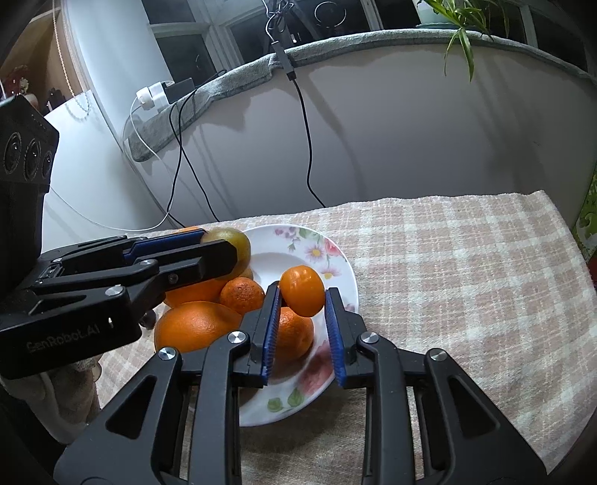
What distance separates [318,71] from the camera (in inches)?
10.86

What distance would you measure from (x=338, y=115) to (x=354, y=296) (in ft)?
0.96

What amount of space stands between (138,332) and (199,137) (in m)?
0.44

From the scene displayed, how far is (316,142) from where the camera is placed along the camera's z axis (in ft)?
1.20

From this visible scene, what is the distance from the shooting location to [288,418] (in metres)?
0.12

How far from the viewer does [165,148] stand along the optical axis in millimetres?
428

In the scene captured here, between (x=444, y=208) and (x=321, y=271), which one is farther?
(x=444, y=208)

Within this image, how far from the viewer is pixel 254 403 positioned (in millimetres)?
115

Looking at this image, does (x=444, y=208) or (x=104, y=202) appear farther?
(x=104, y=202)

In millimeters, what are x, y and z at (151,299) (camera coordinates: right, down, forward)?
(-57, 24, 72)

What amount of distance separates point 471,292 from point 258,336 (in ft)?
0.54

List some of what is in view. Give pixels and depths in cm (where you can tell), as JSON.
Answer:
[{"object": "white floral plate", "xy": [336, 261], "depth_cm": 17.1}, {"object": "small tangerine", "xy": [301, 291], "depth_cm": 11.4}, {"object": "checked cloth", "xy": [466, 279], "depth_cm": 15.0}, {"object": "greenish-brown round fruit", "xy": [233, 238]}]

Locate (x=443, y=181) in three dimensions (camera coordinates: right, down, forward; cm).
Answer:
(26.3, -9.9, 35.4)

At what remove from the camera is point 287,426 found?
11.6 cm

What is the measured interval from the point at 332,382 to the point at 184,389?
107 millimetres

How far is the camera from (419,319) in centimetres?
14.5

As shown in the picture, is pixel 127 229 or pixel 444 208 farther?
pixel 127 229

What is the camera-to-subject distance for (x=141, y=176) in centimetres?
50.9
